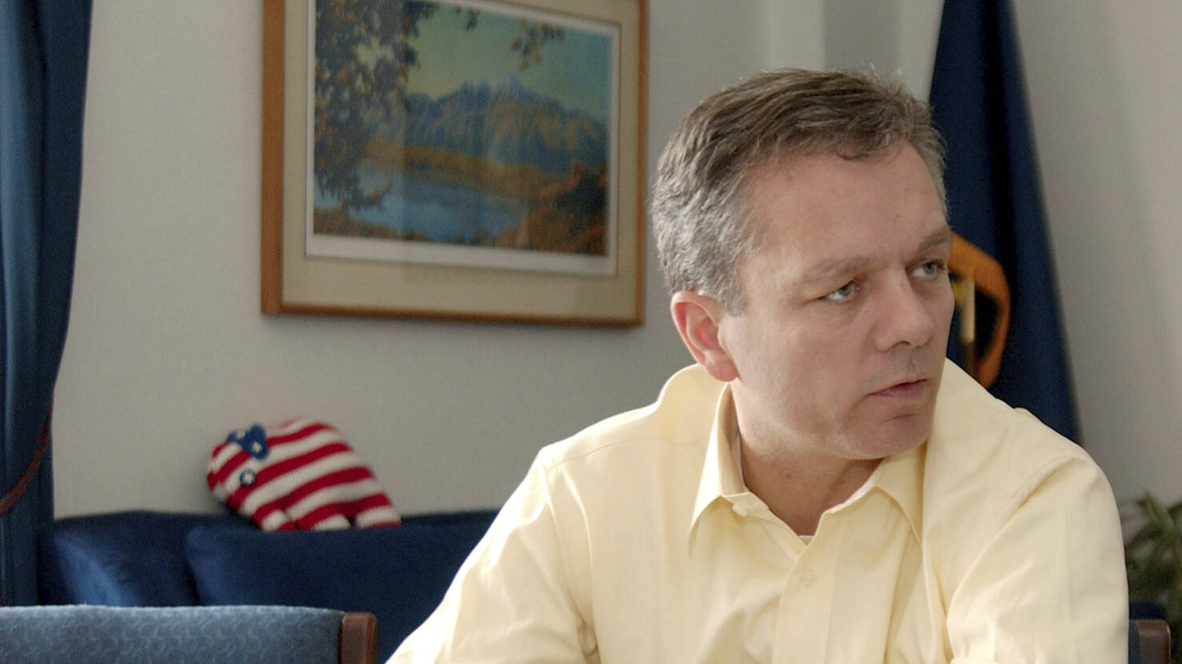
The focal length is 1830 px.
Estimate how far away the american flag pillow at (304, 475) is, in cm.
341.0
